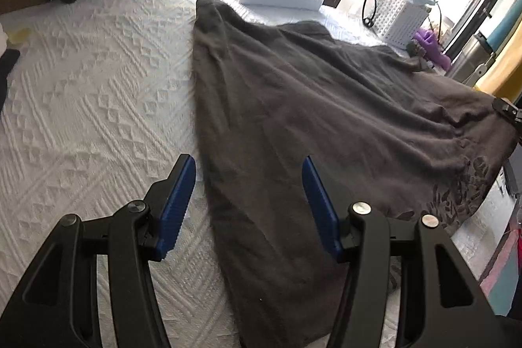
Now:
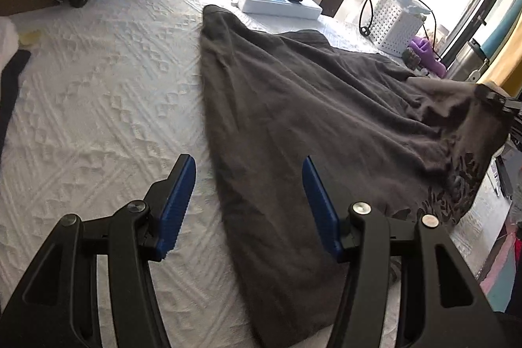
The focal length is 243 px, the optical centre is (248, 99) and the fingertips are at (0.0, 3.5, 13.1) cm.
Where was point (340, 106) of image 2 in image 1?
[341, 102]
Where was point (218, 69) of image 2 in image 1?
[210, 63]
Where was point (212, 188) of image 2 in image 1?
[201, 191]
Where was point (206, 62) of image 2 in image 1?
[197, 56]
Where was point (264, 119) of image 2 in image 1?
[259, 116]
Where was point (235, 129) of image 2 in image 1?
[226, 128]
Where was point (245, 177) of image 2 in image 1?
[236, 180]
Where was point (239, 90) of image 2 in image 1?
[232, 84]
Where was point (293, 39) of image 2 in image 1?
[293, 31]
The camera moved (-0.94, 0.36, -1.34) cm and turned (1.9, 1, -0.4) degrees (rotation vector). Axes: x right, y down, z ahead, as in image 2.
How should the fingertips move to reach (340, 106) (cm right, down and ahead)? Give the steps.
Same point in image 1: (341, 102)
Lens distortion: small
With the camera's turn undone = (341, 102) rotated by (-1.9, -1, 0.4) degrees = (336, 111)
Disparity in y = 111 − 106 = 5 px, too small to triangulate
Depth by eye ≈ 27.7 cm
Right of the camera ≈ 11.0 cm
Down from the camera ≈ 0.8 cm
From the fingertips = (right, down, depth) − fingertips = (11.0, 0.8, 27.7) − (0.0, 3.5, 13.1) = (11.0, -2.7, 14.6) cm
Between the fingers? no
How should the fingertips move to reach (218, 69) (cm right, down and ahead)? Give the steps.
Same point in image 1: (210, 63)
Lens distortion: small
With the camera's turn undone = (210, 63) rotated by (-1.9, -1, 0.4) degrees = (206, 71)
Disparity in x = 206 − 218 = -12 px
Pixels from centre = 206 − 248 = -42 px
Depth = (focal length × move right − pixels from centre × move ahead) ÷ disparity = (243 × (-0.94) − (-42) × (-1.34)) ÷ (-12) = (-228.42 − 56.28) ÷ (-12) = -284.7 ÷ (-12) = 23.7 cm
Right of the camera = (x − centre x) × depth ÷ focal length = (218 − 248) × 23.7 ÷ 243 = -2.9 cm
Down from the camera = (y − centre y) × depth ÷ focal length = (69 − 99) × 23.7 ÷ 243 = -2.9 cm
From the fingertips = (right, down, depth) − fingertips = (-2.9, -2.9, 23.7) − (0.0, 3.5, 13.1) = (-2.9, -6.4, 10.6) cm
Between the fingers? no
